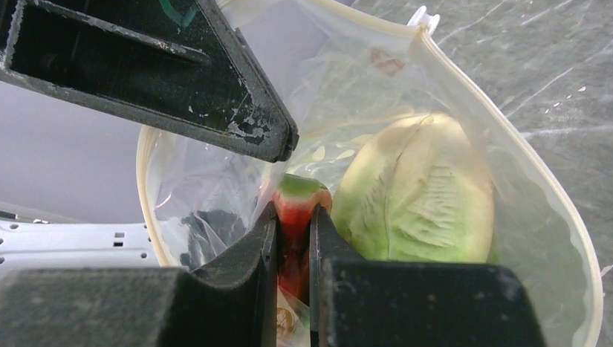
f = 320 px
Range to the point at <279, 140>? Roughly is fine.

10 centimetres

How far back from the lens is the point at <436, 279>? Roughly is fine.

3 centimetres

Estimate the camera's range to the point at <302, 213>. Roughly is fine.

12 centimetres

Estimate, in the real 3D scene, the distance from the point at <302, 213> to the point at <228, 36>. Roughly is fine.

6 centimetres

